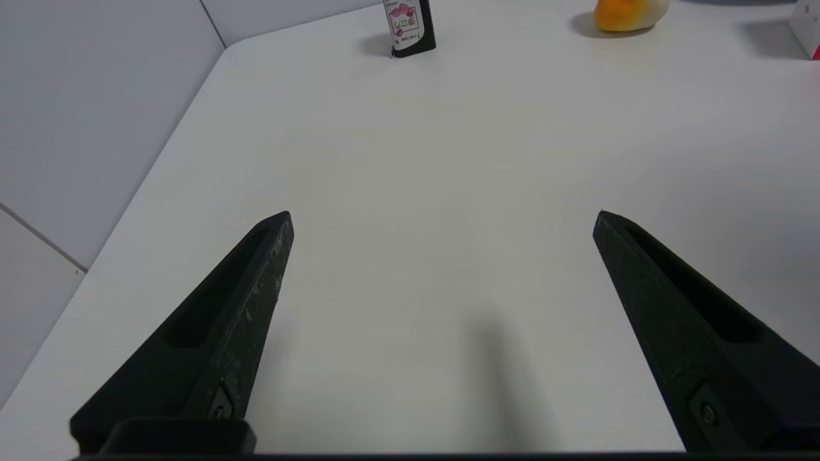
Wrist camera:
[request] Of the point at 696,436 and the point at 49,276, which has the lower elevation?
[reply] The point at 49,276
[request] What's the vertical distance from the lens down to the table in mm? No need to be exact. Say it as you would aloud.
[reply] One hundred seventy-five millimetres
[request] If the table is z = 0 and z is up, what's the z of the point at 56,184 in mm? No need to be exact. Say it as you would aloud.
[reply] Fifty-one millimetres
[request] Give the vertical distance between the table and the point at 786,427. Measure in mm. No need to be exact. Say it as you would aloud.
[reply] Ninety-nine millimetres
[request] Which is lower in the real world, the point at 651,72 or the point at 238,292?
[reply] The point at 651,72
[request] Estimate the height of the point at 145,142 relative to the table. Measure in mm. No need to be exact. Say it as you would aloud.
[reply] Fifteen millimetres
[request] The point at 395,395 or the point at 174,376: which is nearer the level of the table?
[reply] The point at 395,395
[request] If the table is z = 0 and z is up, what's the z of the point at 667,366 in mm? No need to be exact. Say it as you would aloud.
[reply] Eighty millimetres
